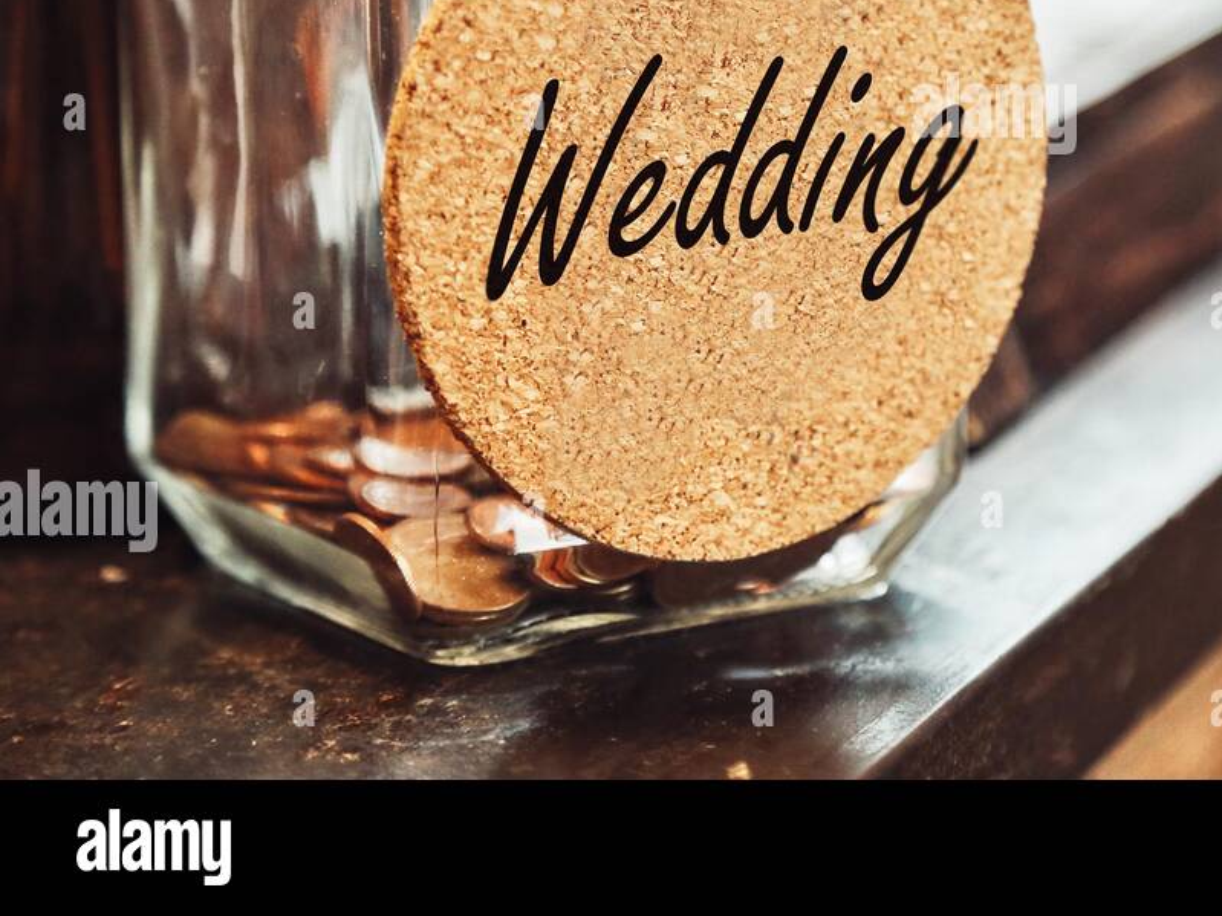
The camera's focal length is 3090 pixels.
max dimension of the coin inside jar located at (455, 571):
1.8 centimeters.
